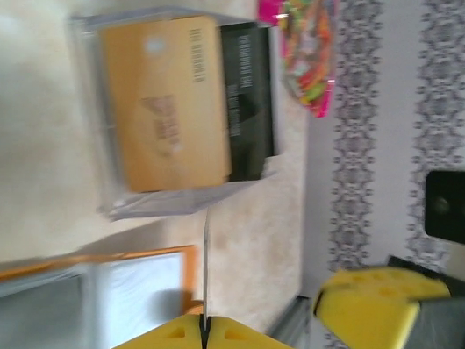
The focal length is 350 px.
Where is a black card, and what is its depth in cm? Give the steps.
Pixel: (247, 101)
Edge pixels: (243, 23), (253, 180)
Size in pixels = sqrt((253 - 243)**2 + (180 - 23)**2) = 157 px
Real size ~ 8.8 cm
Distance from the camera = focal length * real size / size in pixels = 350 * 8.8 / 157 = 19.6 cm
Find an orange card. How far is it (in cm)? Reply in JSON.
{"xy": [164, 101], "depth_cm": 17.9}
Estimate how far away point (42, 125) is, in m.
0.157
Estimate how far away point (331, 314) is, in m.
0.159
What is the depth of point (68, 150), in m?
0.171
